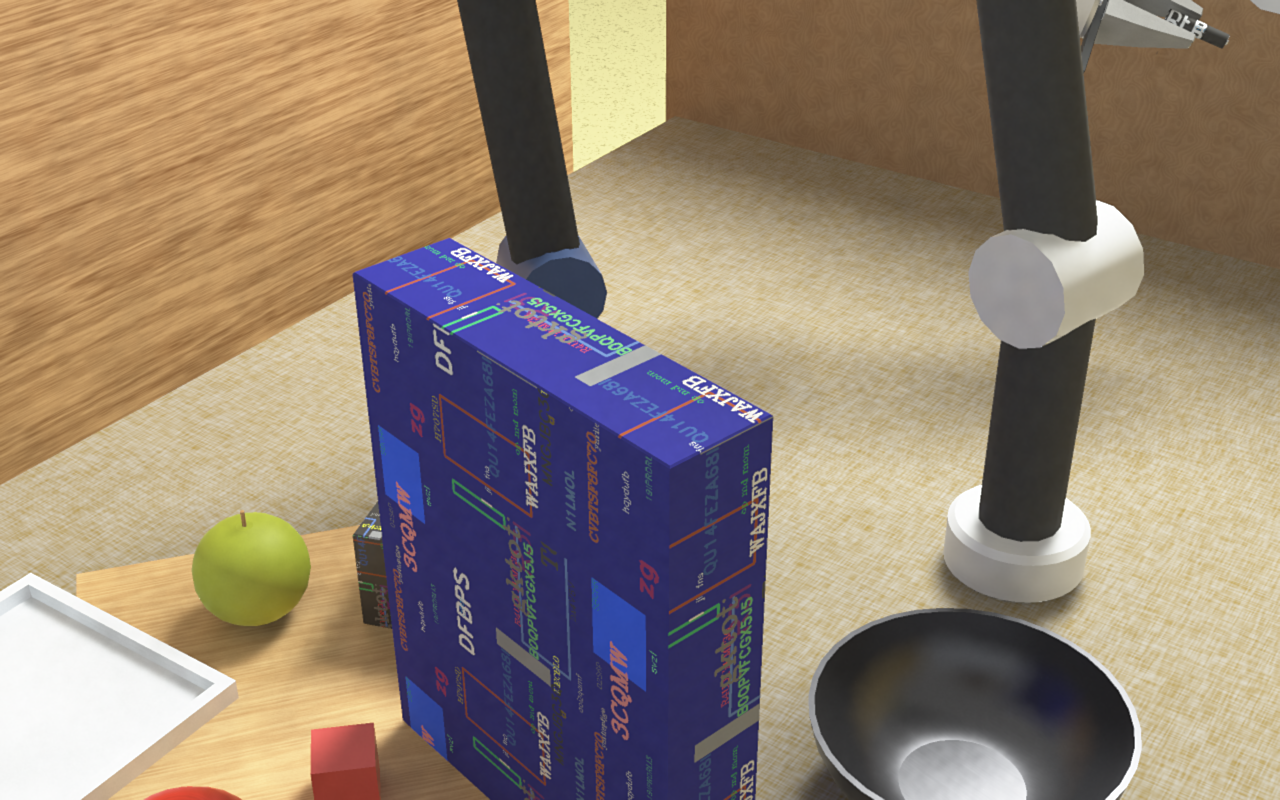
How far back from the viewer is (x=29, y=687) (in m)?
0.867

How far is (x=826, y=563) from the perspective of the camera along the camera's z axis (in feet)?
3.164

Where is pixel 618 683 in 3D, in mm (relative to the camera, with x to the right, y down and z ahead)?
(-9, 118, 656)

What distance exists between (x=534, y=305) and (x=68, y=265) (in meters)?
0.669

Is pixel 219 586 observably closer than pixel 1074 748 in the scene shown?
No

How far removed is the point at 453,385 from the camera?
0.672 meters

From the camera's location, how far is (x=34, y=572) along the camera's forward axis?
96.1cm

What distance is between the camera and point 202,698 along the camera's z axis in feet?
2.773

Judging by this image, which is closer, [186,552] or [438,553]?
[438,553]

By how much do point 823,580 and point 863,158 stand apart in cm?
64.1

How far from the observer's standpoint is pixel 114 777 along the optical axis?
79.9cm

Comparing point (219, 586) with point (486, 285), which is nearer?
point (486, 285)

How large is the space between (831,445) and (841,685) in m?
0.283

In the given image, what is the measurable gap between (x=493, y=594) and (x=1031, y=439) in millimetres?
342

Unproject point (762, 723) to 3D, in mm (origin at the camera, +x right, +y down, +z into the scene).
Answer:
(66, 174, 846)

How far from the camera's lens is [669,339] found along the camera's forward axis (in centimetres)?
120.3

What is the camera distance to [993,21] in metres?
0.803
